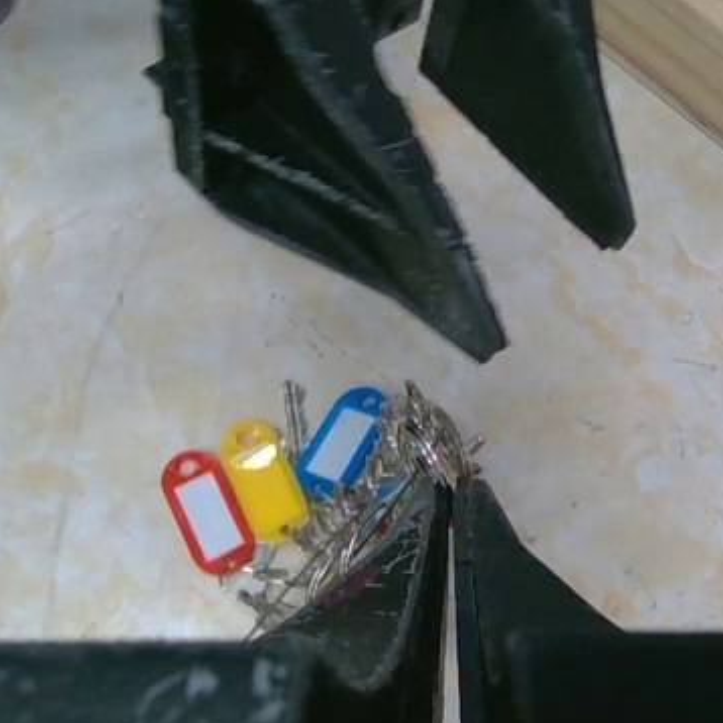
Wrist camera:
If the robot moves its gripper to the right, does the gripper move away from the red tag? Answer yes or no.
Yes
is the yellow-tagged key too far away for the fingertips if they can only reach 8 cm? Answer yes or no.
Yes
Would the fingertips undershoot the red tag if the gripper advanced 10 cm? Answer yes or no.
No
